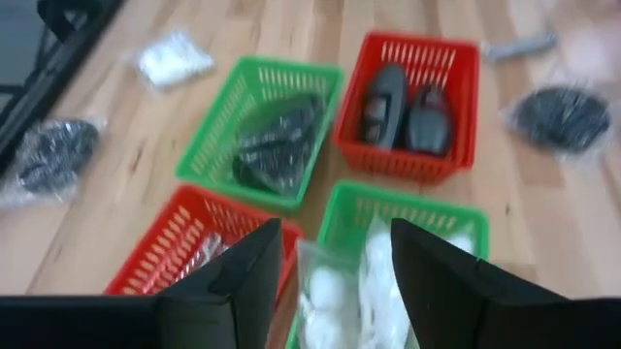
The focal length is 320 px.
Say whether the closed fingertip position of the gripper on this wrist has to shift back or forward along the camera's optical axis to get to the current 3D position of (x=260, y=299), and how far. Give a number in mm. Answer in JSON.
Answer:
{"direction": "back", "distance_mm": 36}

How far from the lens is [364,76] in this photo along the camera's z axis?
0.326 metres

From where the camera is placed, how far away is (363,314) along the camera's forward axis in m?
0.178

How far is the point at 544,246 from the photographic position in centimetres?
26.3

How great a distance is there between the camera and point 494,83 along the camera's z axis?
1.169ft

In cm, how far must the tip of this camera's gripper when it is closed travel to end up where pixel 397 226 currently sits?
2.0

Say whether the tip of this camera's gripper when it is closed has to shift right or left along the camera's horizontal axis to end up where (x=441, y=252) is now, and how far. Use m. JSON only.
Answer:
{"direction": "right", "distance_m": 0.022}

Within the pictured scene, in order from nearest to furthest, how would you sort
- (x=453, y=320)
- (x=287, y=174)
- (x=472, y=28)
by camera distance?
(x=453, y=320) → (x=287, y=174) → (x=472, y=28)

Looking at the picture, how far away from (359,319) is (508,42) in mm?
392

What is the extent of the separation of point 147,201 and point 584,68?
50.4 cm

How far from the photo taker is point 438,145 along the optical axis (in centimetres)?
27.3

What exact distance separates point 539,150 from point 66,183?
49.2 centimetres

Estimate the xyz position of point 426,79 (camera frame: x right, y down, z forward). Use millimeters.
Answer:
(127, -109, 349)

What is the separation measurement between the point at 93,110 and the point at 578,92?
1.833 feet

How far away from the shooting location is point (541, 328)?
0.046 meters

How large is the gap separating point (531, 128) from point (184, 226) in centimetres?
34.4

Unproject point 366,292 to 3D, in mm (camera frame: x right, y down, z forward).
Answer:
(31, 67, 183)

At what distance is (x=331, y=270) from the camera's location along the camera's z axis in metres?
0.201

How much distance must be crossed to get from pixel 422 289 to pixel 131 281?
22.7 cm

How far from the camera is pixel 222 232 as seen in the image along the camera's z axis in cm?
28.8

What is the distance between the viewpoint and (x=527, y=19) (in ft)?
1.328

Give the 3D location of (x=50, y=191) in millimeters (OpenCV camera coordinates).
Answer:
(-279, 15, 331)

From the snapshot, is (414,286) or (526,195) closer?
(414,286)

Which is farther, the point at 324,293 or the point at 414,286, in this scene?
the point at 324,293

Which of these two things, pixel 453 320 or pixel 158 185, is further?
pixel 158 185

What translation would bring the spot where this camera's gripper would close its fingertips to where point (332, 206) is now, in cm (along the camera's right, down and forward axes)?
(0.5, 0.3, 12.5)

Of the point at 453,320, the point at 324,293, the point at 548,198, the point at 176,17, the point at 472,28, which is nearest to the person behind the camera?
the point at 453,320
